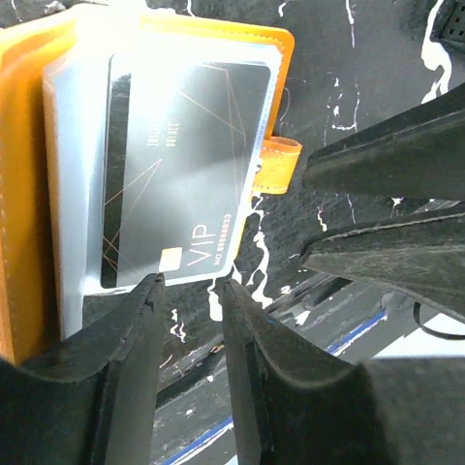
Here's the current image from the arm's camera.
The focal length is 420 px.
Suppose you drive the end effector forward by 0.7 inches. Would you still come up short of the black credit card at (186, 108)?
Yes
